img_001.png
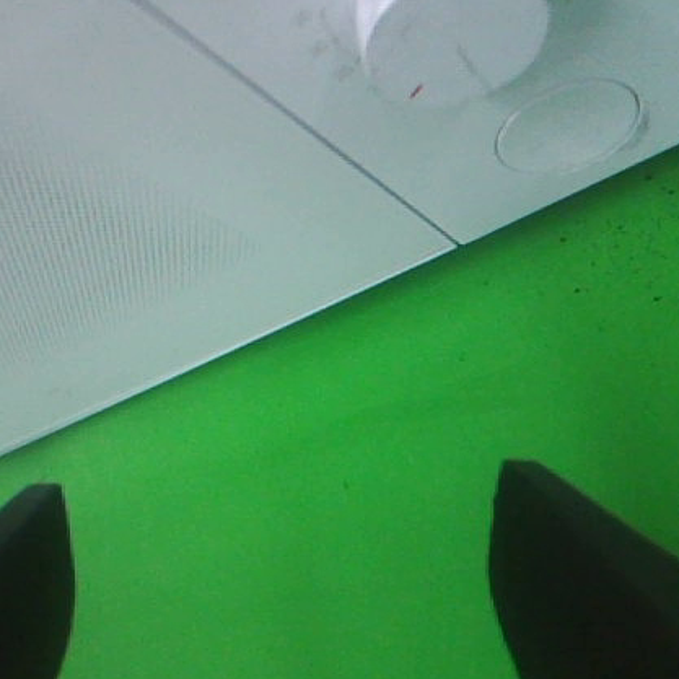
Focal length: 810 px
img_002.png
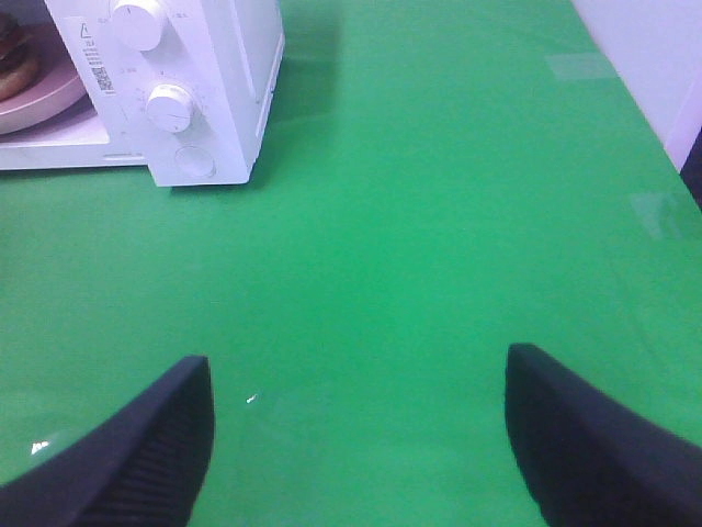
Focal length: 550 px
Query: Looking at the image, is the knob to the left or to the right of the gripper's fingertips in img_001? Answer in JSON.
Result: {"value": "right"}
